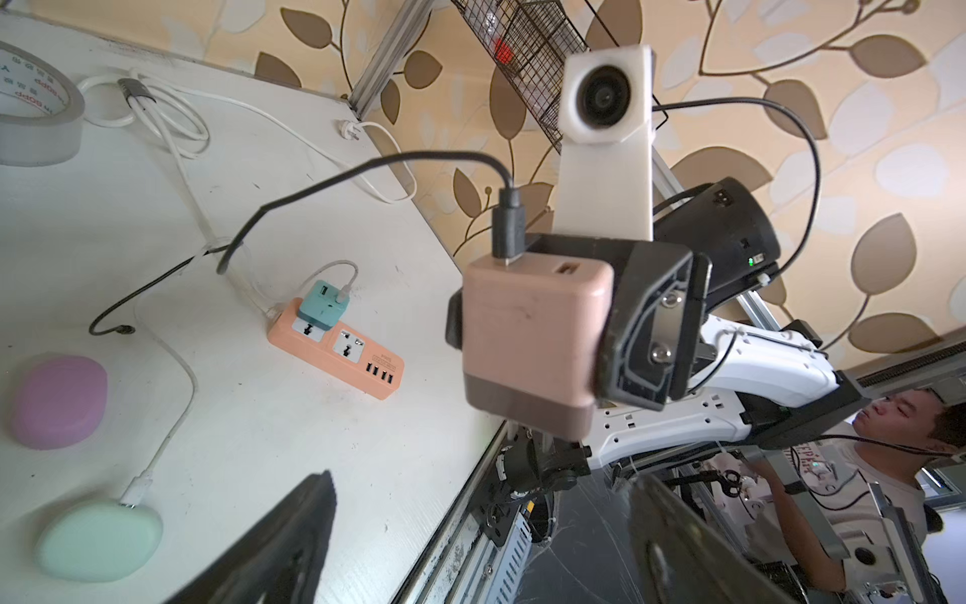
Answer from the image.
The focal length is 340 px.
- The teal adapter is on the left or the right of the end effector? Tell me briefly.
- Left!
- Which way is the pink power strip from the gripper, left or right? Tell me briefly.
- From what I can see, left.
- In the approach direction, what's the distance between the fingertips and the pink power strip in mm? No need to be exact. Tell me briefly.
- The pink power strip is 270 mm ahead.
